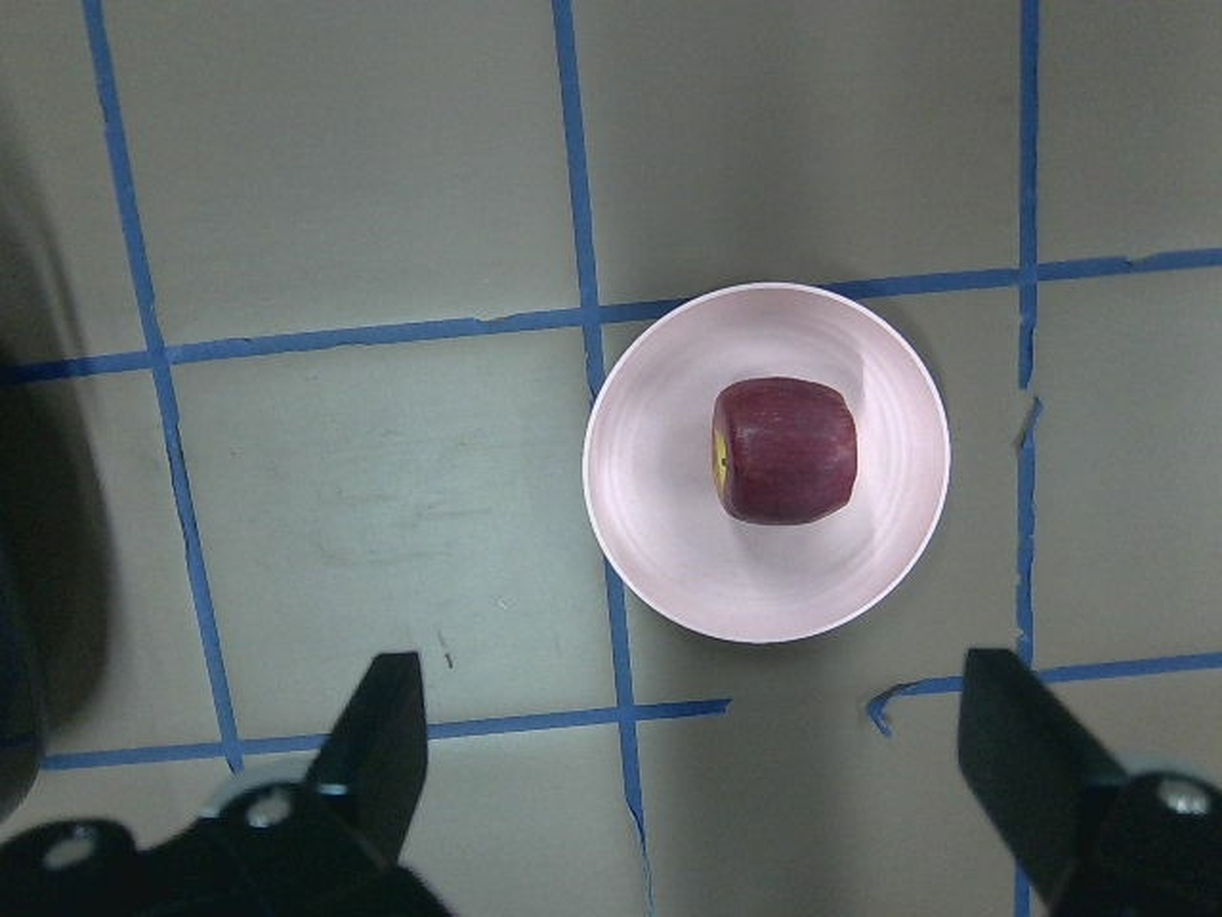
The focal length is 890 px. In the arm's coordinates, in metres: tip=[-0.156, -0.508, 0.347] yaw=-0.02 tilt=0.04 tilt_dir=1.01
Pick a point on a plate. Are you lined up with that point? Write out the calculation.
Plate: at (728, 577)
Spot straight below the gripper: (649, 418)
Offset right in the image ~ 0.045 m
Offset up in the image ~ -0.093 m
Image right, in the arm's axes = (cos(yaw), sin(yaw)) = (cos(-0.02), sin(-0.02)) = (1.000, -0.020)
Image up, in the arm's axes = (-sin(yaw), cos(yaw)) = (0.020, 1.000)
Move = offset right * image right + offset up * image up = 0.045 * (1.000, -0.020) + (-0.093) * (0.020, 1.000) = (0.043, -0.094) m
Target = tip + move = (-0.156, -0.508) + (0.043, -0.094) = (-0.113, -0.602) m
Length of the move = sqrt(0.043**2 + (-0.094)**2) = 0.103 m
Lined up (within 0.02 m)? 0.103 >= 0.02, so no
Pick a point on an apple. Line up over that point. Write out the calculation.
Apple: at (783, 430)
Spot straight below the gripper: (649, 418)
Offset right in the image ~ 0.062 m
Offset up in the image ~ 0.003 m
Image right, in the arm's axes = (cos(yaw), sin(yaw)) = (cos(-0.02), sin(-0.02)) = (1.000, -0.020)
Image up, in the arm's axes = (-sin(yaw), cos(yaw)) = (0.020, 1.000)
Move = offset right * image right + offset up * image up = 0.062 * (1.000, -0.020) + 0.003 * (0.020, 1.000) = (0.062, 0.002) m
Target = tip + move = (-0.156, -0.508) + (0.062, 0.002) = (-0.094, -0.506) m
Length of the move = sqrt(0.062**2 + 0.002**2) = 0.062 m
Already lined up (within 0.02 m)? 0.062 >= 0.02, so no
